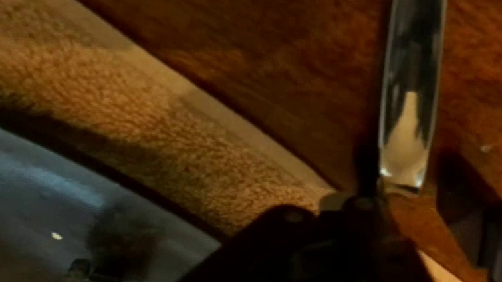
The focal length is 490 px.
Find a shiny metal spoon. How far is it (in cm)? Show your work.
Location: (418, 10)
Edges: (388, 38), (442, 43)
Size in pixels = sqrt((442 - 388)^2 + (43 - 38)^2) = 54 px
Physical size ≈ 1.5 cm
Distance from the camera = focal length * physical size / size in pixels = 490 * 1.5 / 54 = 13.6 cm
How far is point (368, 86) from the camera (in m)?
0.152
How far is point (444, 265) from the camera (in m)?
0.203
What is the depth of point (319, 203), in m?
0.173
